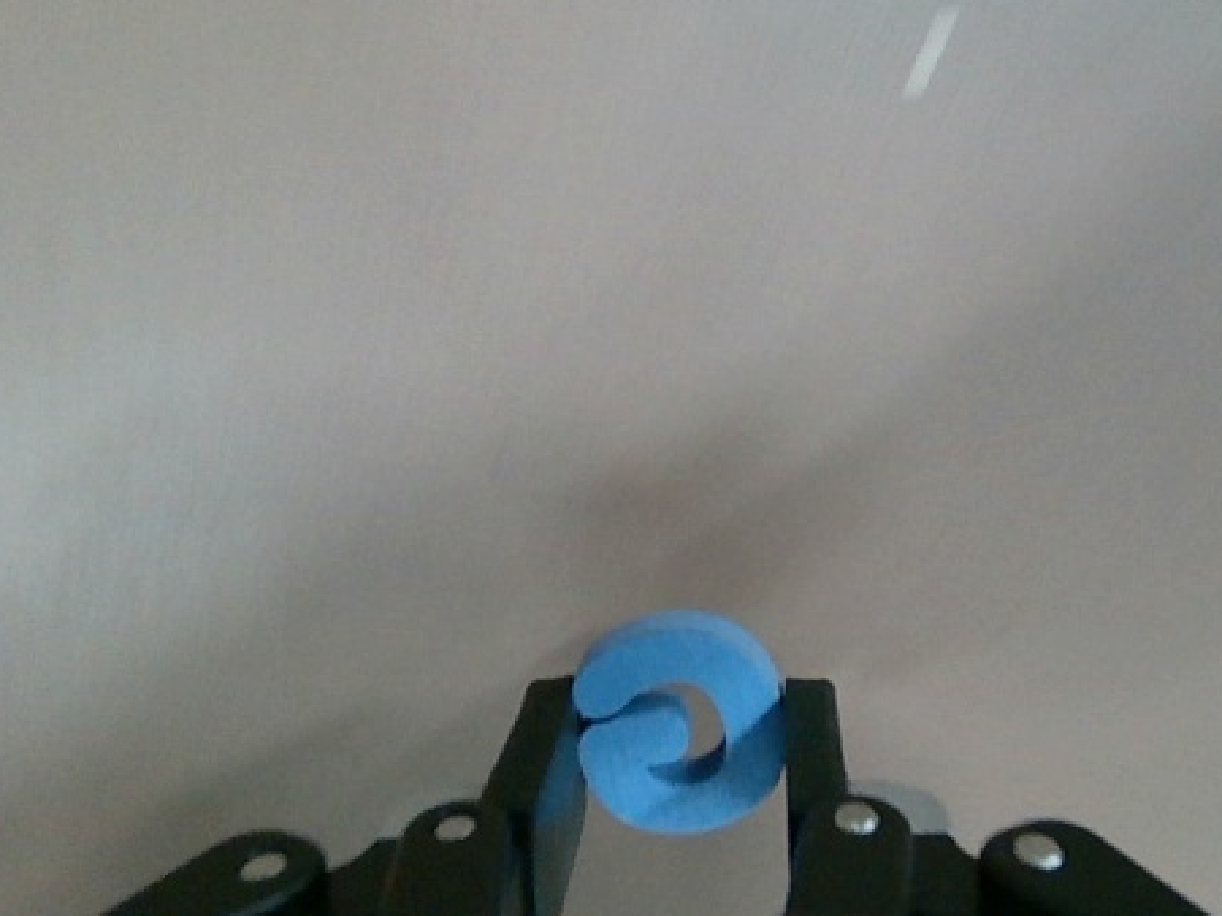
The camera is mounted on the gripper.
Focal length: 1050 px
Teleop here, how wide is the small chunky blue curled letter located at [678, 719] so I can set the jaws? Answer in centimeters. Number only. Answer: 2.9
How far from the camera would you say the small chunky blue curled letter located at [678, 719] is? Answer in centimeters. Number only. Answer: 14.7
